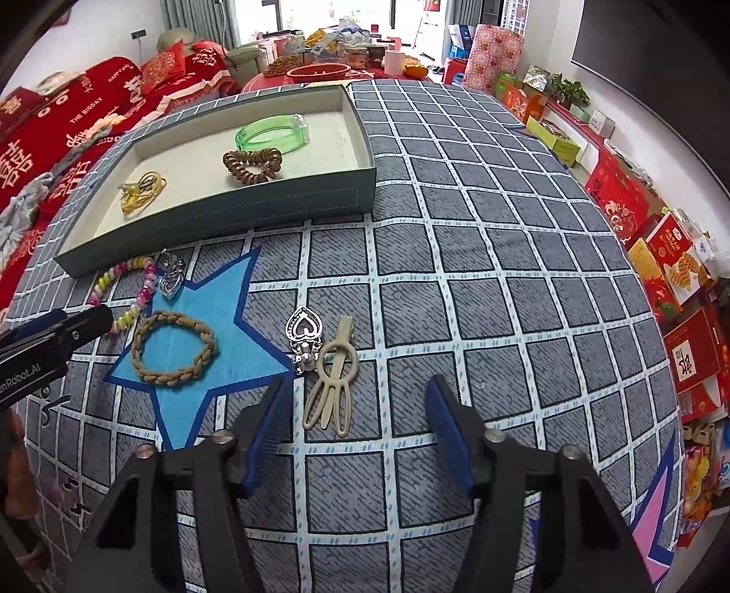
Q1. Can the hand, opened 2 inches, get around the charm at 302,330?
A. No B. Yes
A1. B

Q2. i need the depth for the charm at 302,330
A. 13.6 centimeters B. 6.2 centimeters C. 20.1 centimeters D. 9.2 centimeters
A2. A

